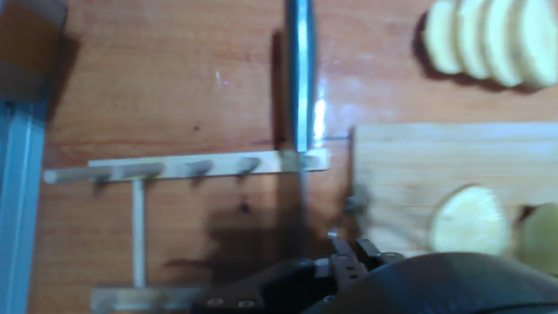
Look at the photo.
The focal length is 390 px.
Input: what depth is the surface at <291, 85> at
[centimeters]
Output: 27 cm
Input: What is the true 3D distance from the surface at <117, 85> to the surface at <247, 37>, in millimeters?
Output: 129 mm
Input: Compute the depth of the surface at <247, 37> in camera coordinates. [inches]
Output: 14 in
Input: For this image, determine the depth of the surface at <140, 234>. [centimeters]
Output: 36 cm
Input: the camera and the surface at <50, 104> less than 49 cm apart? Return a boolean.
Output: true
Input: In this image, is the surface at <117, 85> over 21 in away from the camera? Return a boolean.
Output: false
